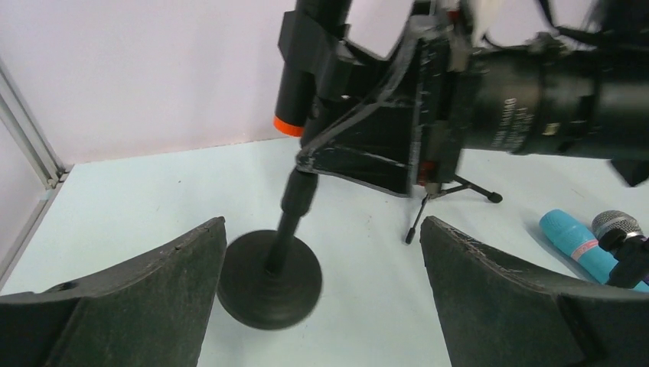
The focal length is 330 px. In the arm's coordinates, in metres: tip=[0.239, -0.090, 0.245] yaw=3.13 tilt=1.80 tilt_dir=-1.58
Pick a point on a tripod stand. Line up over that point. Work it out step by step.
Tripod stand: pixel (467, 185)
Spot straight below the gripper: below the picture
Gap right in the picture ≈ 0.228 m
Gap up in the picture ≈ 0.310 m
Picture right, in the arm's axes = (cos(yaw), sin(yaw)) = (cos(3.13), sin(3.13)) = (-1.000, 0.012)
Picture up, in the arm's axes = (-sin(yaw), cos(yaw)) = (-0.012, -1.000)
Move = gap right × picture right + gap up × picture up = 0.228 × (-1.000, 0.012) + 0.310 × (-0.012, -1.000) = (-0.232, -0.307) m
New position = tip + move = (0.239, -0.090) + (-0.232, -0.307) = (0.007, -0.397) m
Distance to move = √((-0.232)² + (-0.307)²) = 0.385 m
Lined up before moving (within 0.02 m)? 0.385 ≥ 0.02, so no
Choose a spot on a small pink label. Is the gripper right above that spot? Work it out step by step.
Small pink label: pixel (575, 256)
Spot straight below the gripper: below the picture
Gap right in the picture ≈ 0.333 m
Gap up in the picture ≈ 0.177 m
Picture right, in the arm's axes = (cos(yaw), sin(yaw)) = (cos(3.13), sin(3.13)) = (-1.000, 0.012)
Picture up, in the arm's axes = (-sin(yaw), cos(yaw)) = (-0.012, -1.000)
Move = gap right × picture right + gap up × picture up = 0.333 × (-1.000, 0.012) + 0.177 × (-0.012, -1.000) = (-0.335, -0.173) m
New position = tip + move = (0.239, -0.090) + (-0.335, -0.173) = (-0.096, -0.263) m
Distance to move = √((-0.335)² + (-0.173)²) = 0.377 m
Lined up (within 0.02 m)? 0.377 ≥ 0.02, so no
